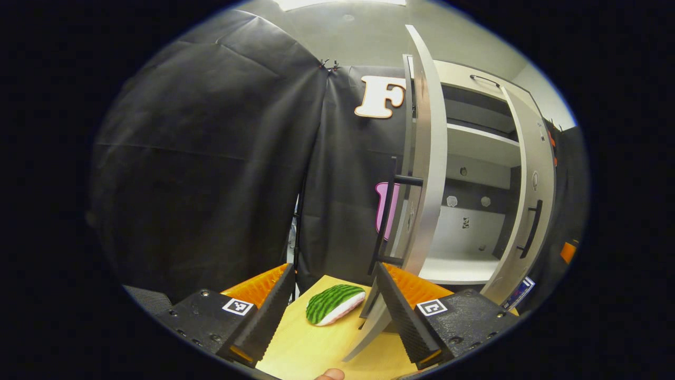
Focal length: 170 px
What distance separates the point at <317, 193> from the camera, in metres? roughly 0.769 metres
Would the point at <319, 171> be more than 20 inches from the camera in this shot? yes
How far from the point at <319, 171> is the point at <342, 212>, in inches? roughly 9.5 inches
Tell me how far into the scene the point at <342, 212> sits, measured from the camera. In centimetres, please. roughly 77.0 centimetres
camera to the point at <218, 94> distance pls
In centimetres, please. roughly 27.7 centimetres
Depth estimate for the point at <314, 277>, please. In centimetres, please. roughly 79.0 centimetres
